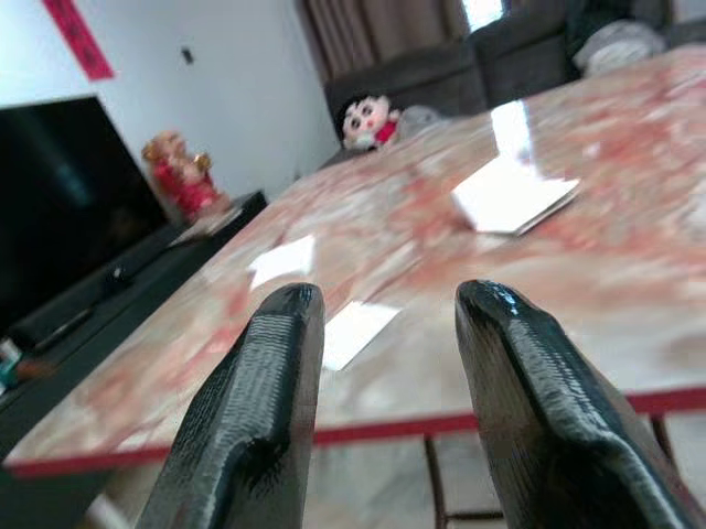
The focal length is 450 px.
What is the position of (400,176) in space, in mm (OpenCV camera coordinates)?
(77, -148, 751)

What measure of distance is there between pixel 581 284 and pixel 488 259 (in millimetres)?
93

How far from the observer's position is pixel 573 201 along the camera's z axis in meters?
0.43

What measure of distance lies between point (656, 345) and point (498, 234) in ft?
0.66

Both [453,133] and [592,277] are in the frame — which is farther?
[453,133]

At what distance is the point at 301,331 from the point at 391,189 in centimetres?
64.5

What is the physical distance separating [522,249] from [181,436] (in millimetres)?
365

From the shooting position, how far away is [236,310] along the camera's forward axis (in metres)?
0.50

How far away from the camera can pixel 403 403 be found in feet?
0.89

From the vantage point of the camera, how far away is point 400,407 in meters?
0.27

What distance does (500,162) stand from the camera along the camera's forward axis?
47.2 centimetres

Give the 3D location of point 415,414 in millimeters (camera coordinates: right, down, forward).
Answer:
(35, 87, 260)

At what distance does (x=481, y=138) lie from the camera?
0.78 metres

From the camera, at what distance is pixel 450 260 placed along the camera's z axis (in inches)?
16.22

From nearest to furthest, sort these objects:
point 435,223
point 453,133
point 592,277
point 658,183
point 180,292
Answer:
point 592,277 < point 658,183 < point 435,223 < point 180,292 < point 453,133

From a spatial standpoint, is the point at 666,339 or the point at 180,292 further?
the point at 180,292

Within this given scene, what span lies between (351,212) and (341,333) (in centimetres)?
33.3

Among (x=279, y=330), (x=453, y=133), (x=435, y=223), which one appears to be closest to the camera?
(x=279, y=330)

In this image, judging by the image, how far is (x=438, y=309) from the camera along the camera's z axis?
0.35m

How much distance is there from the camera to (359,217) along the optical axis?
25.01 inches

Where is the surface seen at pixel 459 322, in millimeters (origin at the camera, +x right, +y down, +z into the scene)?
(24, 13, 103)

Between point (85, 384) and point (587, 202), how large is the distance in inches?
21.48

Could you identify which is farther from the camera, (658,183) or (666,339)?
(658,183)
